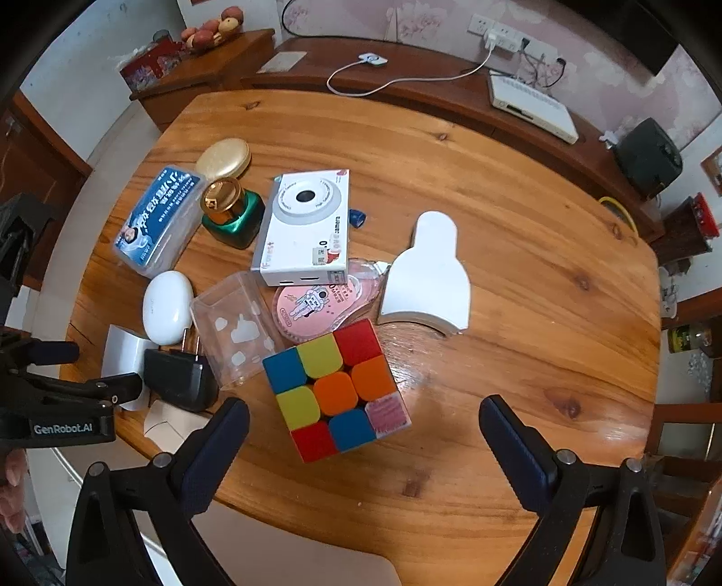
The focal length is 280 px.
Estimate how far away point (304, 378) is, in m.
0.118
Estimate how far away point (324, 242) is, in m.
0.150
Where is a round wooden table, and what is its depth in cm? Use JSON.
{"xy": [497, 280], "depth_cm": 18.7}
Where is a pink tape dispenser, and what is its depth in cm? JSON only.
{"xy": [312, 302], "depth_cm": 16.1}
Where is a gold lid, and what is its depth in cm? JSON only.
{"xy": [224, 158], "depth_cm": 18.1}
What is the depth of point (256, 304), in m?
0.161
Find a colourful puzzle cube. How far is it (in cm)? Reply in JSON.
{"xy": [336, 388], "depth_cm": 11.8}
